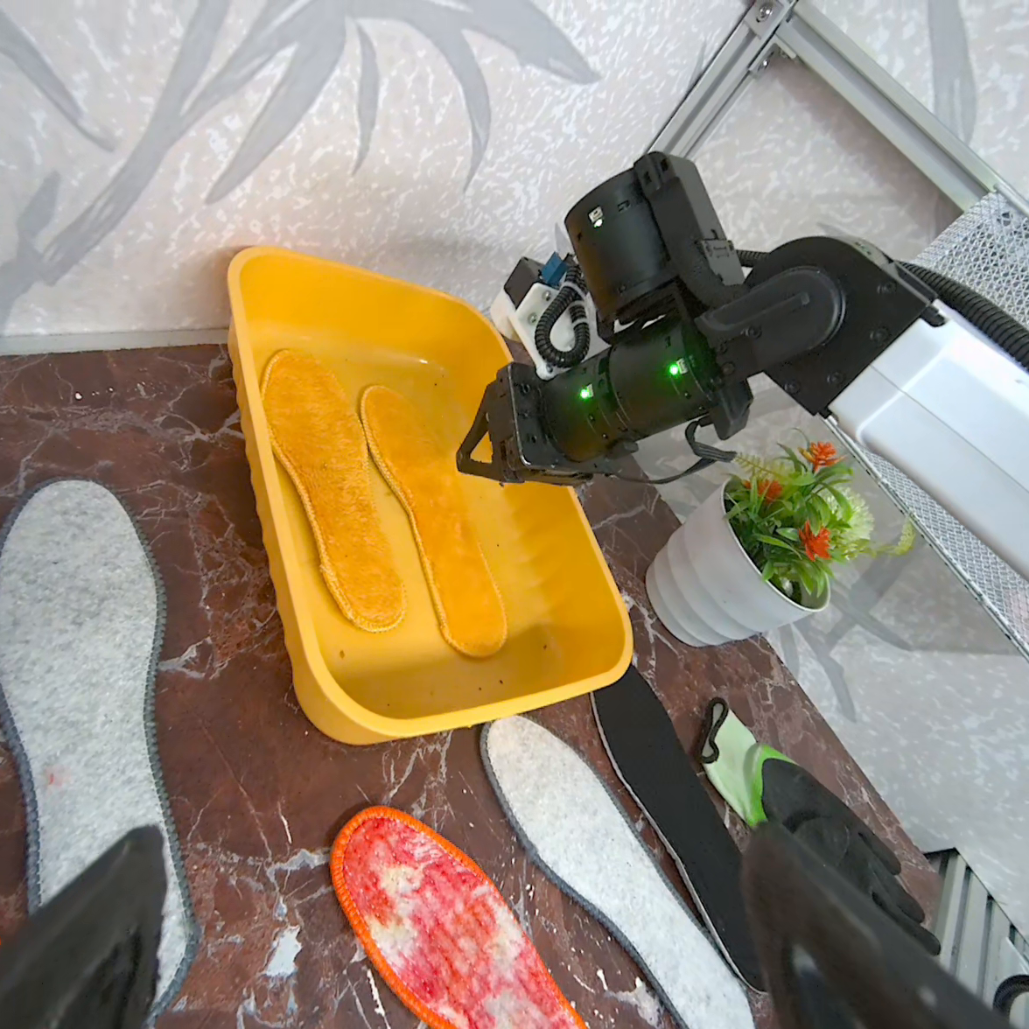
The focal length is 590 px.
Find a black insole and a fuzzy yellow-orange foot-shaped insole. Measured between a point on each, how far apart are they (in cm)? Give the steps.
Black insole: at (640, 738), depth ≈ 46.9 cm
Fuzzy yellow-orange foot-shaped insole: at (413, 461), depth ≈ 49.1 cm
Difference in the image plane ≈ 27.7 cm
Depth difference = 49.1 − 46.9 = 2.2 cm
Straight-line distance = √(difference in the image plane² + depth difference²) = √(27.7² + 2.2²) = 27.8 cm
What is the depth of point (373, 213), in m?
0.509
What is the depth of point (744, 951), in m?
0.407
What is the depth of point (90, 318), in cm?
42.7
